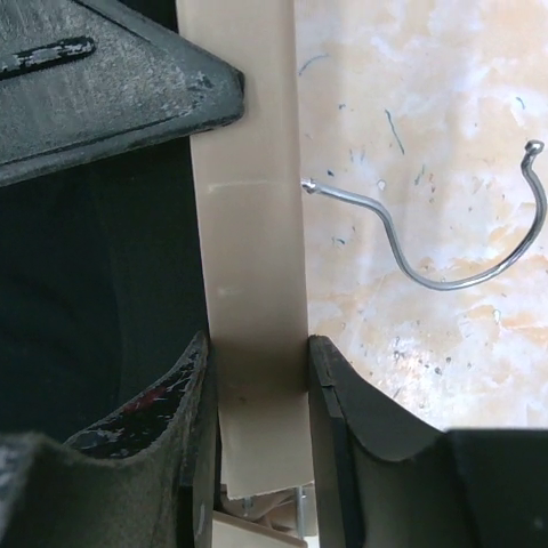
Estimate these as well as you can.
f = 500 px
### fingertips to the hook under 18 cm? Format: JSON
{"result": true}

